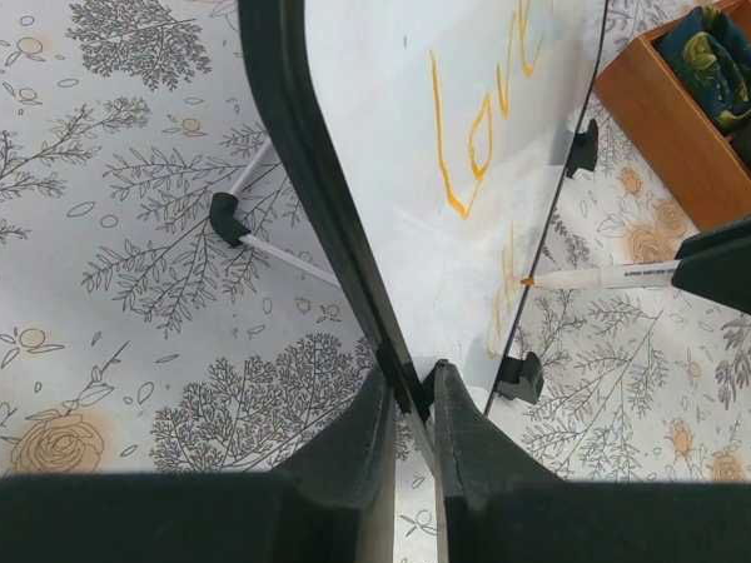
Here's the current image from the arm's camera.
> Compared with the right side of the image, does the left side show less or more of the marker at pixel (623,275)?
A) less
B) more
A) less
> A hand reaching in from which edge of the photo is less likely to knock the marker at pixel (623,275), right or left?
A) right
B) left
B) left
